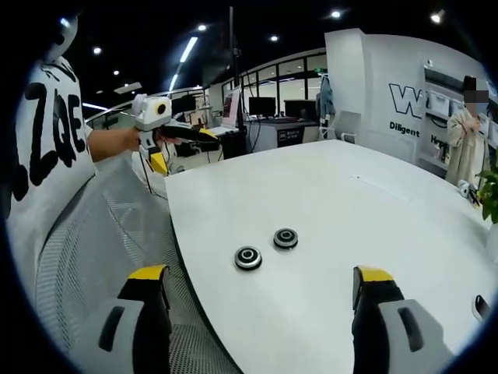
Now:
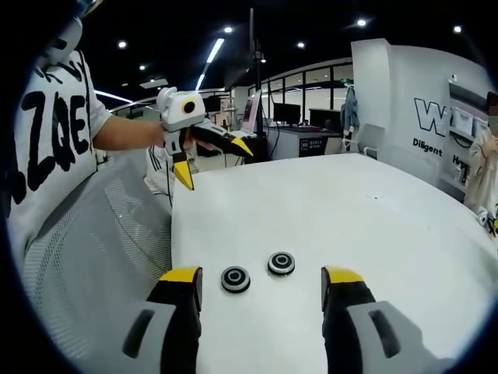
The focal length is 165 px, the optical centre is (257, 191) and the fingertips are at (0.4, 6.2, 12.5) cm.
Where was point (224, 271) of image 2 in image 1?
[237, 251]
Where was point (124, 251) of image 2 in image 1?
[127, 251]
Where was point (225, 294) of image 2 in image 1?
[239, 272]
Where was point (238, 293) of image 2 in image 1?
[251, 270]
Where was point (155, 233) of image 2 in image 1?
[158, 230]
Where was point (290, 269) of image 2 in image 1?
[294, 242]
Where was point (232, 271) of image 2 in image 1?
[244, 250]
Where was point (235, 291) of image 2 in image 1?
[249, 268]
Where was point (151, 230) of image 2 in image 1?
[151, 228]
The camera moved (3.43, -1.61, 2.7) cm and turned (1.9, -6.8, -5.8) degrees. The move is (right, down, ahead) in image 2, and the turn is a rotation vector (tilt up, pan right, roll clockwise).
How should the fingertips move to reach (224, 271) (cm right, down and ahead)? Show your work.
Match in image 1: (237, 251)
Lens distortion: too large to triangulate
Depth by eye ≈ 22.5 cm
Right of the camera ≈ -5.0 cm
Down from the camera ≈ 12.0 cm
From the fingertips = (right, down, depth) - fingertips = (-5.0, 12.0, 22.5) - (0.4, 6.2, 12.5) = (-5.4, 5.8, 10.0) cm
Is that point where the fingertips would close? no
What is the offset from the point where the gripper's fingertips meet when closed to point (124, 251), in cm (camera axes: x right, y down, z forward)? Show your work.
Match in image 1: (127, 251)
Lens distortion: too large to triangulate
Depth by eye ≈ 18.2 cm
Right of the camera ≈ -20.6 cm
Down from the camera ≈ 9.2 cm
From the fingertips = (right, down, depth) - fingertips = (-20.6, 9.2, 18.2) - (0.4, 6.2, 12.5) = (-21.0, 3.0, 5.7) cm
Is that point where the fingertips would close? no
